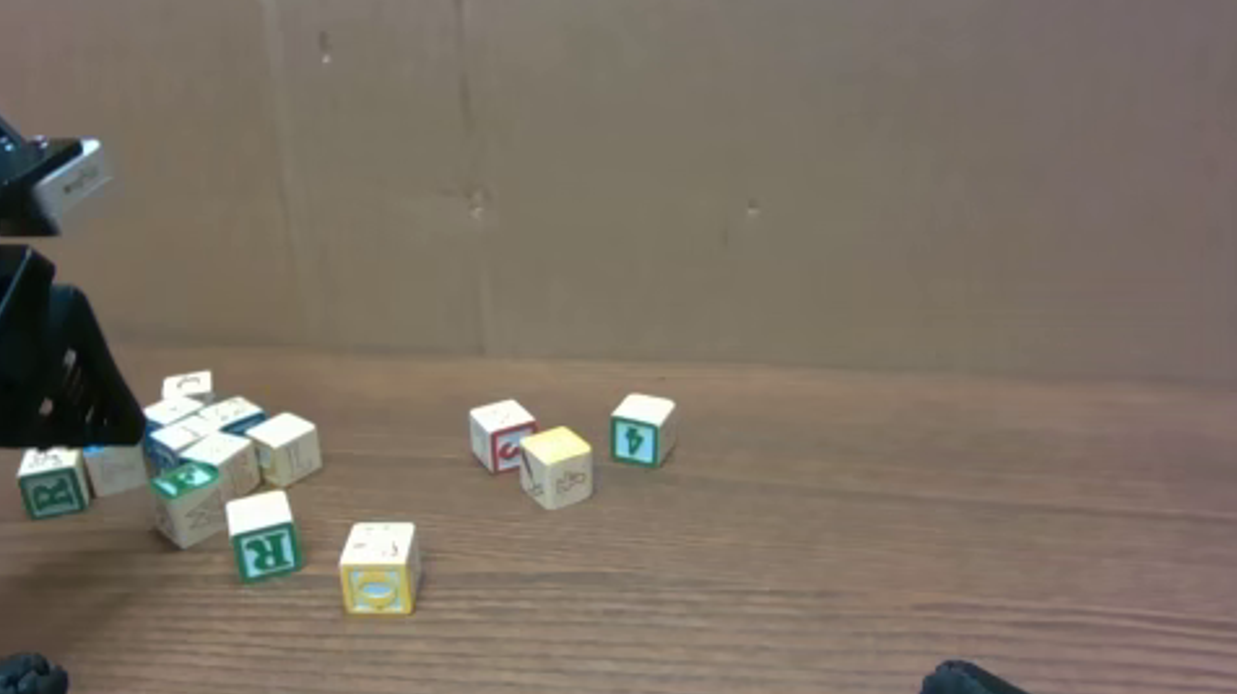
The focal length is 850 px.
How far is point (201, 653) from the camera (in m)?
0.37
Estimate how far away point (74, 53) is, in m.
0.62
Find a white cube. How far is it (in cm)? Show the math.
Location: (287, 435)
Opposite edges: (278, 417), (298, 479)
Span in the image = √((298 - 278)² + (479 - 417)²) = 65 px
Real span ≈ 3.8 cm
Distance = focal length · real span / span in the image = 850 · 3.8 / 65 = 49.7 cm
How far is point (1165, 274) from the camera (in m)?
0.53
